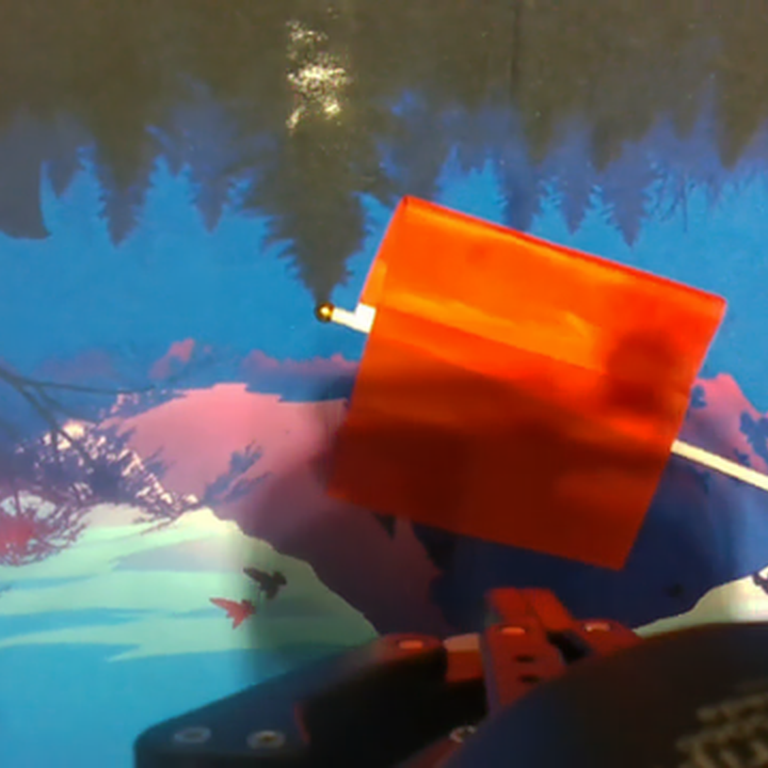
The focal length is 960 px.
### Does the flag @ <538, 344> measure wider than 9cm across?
Yes

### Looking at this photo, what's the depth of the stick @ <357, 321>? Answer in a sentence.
The stick @ <357, 321> has a depth from the camera of 41.4cm.

